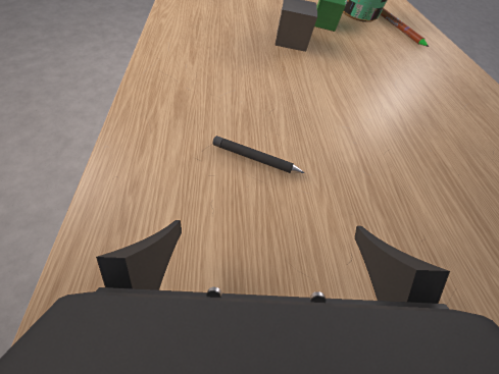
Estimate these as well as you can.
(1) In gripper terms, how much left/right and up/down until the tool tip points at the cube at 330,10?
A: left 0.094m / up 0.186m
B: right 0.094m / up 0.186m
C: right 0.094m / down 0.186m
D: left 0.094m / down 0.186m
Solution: B
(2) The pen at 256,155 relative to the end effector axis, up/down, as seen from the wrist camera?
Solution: up 0.019m
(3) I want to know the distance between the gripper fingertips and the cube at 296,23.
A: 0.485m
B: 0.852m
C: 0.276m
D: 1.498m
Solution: C
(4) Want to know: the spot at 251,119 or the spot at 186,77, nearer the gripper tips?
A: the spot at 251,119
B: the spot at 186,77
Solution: A
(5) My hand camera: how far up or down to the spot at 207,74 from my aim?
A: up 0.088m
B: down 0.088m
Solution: A
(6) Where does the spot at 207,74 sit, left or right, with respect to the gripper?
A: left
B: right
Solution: A
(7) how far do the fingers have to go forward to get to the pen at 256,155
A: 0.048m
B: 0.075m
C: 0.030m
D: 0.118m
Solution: B
